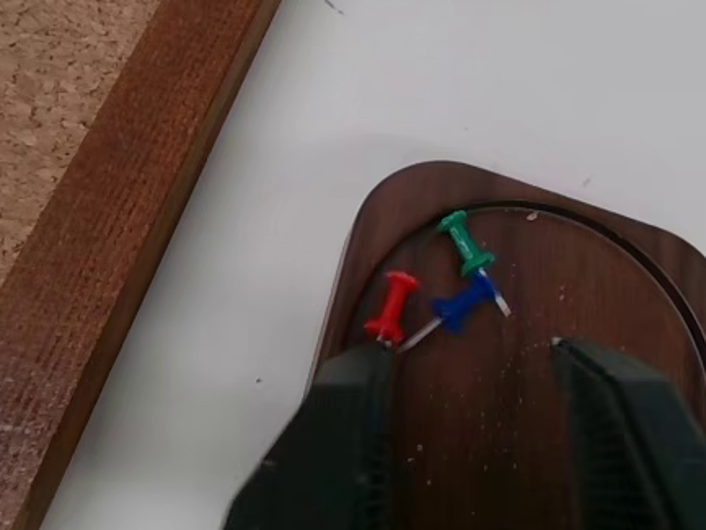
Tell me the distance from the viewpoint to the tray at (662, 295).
Around 0.136 m
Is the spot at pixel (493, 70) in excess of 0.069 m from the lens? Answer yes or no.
Yes
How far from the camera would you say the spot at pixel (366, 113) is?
Around 0.147 m
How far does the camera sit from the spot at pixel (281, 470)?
Around 0.069 m
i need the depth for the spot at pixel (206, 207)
Around 0.132 m
